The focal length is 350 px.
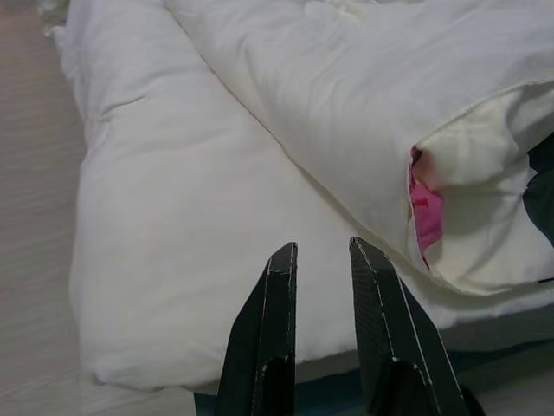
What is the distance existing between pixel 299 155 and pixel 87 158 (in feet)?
0.629

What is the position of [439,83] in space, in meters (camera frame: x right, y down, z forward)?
(0.090, -0.070, 0.196)

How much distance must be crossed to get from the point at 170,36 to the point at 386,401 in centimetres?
38.4

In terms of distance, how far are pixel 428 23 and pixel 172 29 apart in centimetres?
25.1

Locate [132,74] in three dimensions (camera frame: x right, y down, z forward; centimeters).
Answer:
(-14.2, -12.9, 34.0)

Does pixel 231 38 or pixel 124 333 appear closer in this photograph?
pixel 124 333

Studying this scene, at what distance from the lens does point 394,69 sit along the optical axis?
0.748ft

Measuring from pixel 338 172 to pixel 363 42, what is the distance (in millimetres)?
148

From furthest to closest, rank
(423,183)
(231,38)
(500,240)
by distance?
(231,38) → (500,240) → (423,183)

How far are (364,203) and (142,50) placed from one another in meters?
0.286

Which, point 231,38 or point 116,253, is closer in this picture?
point 116,253

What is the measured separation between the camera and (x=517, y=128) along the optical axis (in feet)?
0.621

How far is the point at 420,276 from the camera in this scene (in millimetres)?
228

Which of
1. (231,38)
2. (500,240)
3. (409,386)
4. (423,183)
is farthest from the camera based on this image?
(231,38)

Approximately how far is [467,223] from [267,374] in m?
0.194

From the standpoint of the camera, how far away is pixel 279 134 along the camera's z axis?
0.903 feet

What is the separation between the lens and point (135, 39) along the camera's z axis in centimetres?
36.5

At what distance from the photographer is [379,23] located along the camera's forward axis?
322 mm

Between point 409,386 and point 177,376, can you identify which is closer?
point 409,386

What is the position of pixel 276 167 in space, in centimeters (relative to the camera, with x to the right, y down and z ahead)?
(-0.2, -3.1, 27.1)

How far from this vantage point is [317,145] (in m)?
0.237

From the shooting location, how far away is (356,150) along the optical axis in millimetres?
207

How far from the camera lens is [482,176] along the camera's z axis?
175mm
